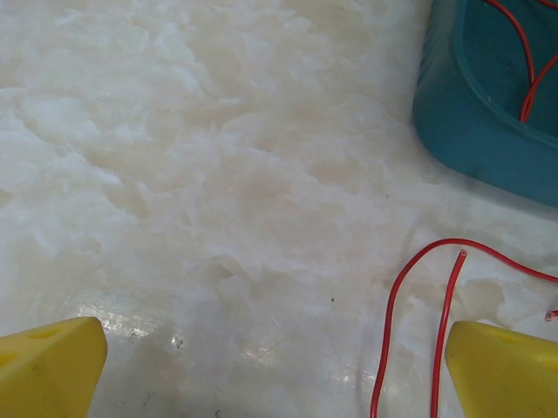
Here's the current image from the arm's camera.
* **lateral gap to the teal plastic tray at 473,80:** right by 9.5 cm
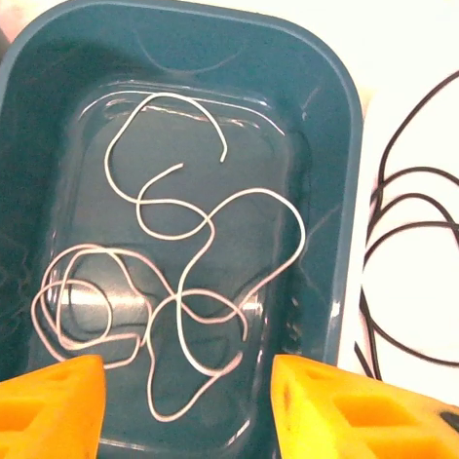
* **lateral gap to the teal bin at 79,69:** left by 5.8 cm
